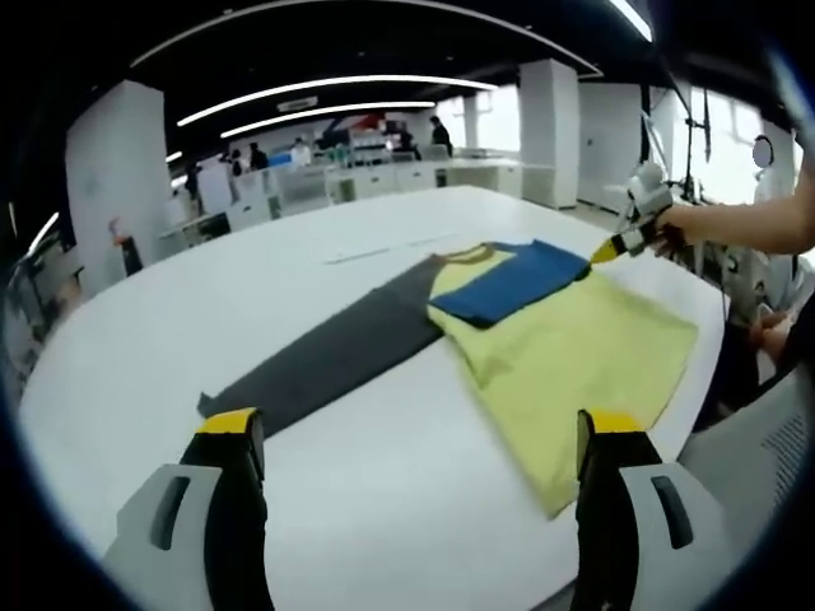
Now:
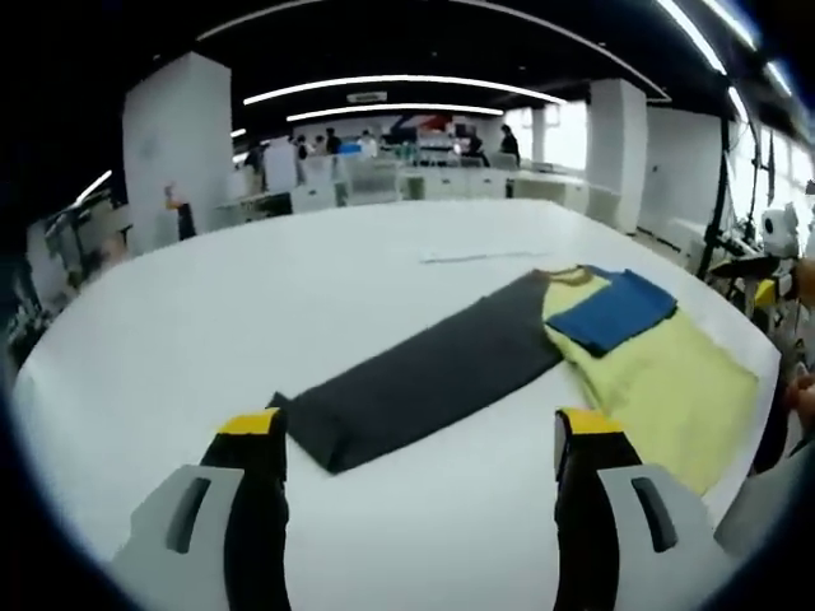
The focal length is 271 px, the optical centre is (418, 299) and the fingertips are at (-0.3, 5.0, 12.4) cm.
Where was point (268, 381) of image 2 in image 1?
[199, 386]
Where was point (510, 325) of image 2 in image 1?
[396, 309]
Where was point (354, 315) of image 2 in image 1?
[265, 321]
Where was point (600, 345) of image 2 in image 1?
[486, 317]
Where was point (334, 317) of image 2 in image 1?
[250, 326]
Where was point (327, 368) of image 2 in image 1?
[242, 369]
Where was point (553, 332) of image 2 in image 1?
[433, 311]
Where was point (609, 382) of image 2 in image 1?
[488, 351]
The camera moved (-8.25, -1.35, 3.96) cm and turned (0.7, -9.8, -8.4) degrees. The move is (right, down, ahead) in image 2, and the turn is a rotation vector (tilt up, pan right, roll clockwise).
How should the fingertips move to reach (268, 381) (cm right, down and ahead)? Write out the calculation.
Same point in image 1: (199, 386)
Lens distortion: too large to triangulate
Depth by eye: about 24.2 cm
Right of the camera: about -15.7 cm
Down from the camera: about 8.5 cm
From the fingertips = (right, down, depth) - fingertips = (-15.7, 8.5, 24.2) - (-0.3, 5.0, 12.4) = (-15.4, 3.5, 11.8) cm
Between the fingers? no
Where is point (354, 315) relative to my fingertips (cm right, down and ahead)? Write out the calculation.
Same point in image 1: (265, 321)
Lens distortion: too large to triangulate
Depth by eye: about 34.8 cm
Right of the camera = (x - centre x) * depth / focal length = (354 - 418) * 34.8 / 271 = -8.2 cm
Down from the camera = (y - centre y) * depth / focal length = (315 - 299) * 34.8 / 271 = 2.1 cm
From the fingertips = (right, down, depth) - fingertips = (-8.2, 2.1, 34.8) - (-0.3, 5.0, 12.4) = (-7.9, -2.9, 22.4) cm
Between the fingers? no
